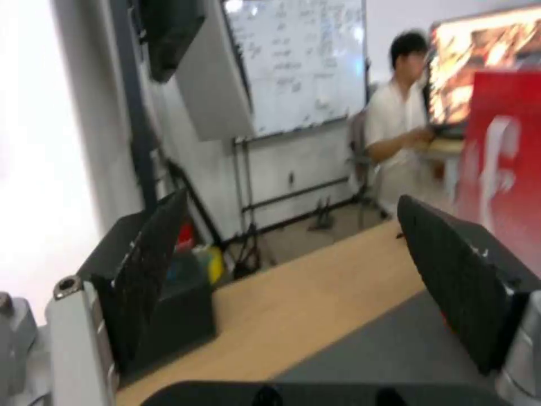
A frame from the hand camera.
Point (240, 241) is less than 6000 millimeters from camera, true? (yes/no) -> yes
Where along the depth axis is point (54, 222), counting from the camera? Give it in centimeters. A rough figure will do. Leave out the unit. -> 45
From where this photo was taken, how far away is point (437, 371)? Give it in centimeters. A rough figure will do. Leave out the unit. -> 35
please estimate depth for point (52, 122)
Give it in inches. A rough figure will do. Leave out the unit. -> 17
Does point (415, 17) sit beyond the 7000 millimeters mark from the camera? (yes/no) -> no
